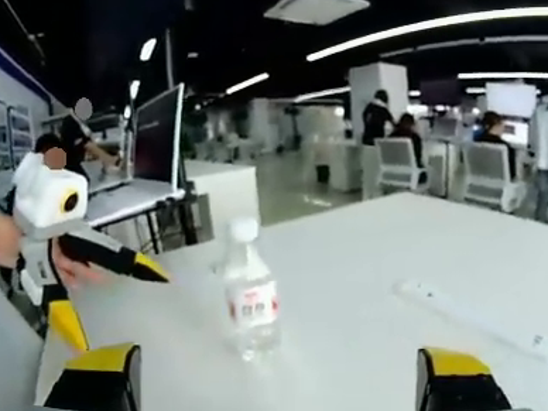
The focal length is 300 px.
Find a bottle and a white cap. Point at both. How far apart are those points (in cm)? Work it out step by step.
Bottle: pixel (250, 290), depth: about 30.1 cm
White cap: pixel (245, 228), depth: about 29.8 cm
Offset in the image plane: about 6.4 cm
Depth offset = 30.1 - 29.8 = 0.3 cm
Distance = sqrt(offset in the image plane^2 + depth offset^2) = sqrt(6.4^2 + 0.3^2) = 6.4 cm
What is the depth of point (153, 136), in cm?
72.4
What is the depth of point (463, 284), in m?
0.44
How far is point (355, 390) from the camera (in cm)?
27.9
